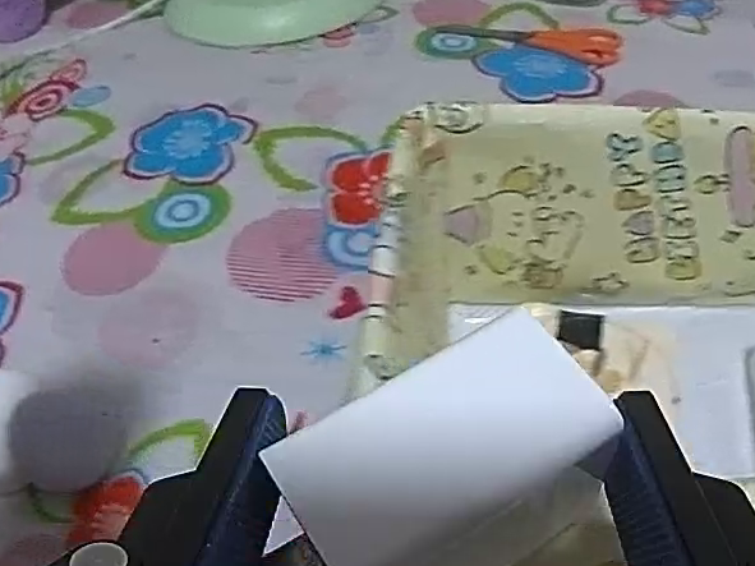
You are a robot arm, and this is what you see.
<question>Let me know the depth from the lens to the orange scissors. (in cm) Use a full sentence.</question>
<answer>Relative to the camera, the orange scissors sit at a depth of 51.7 cm.</answer>
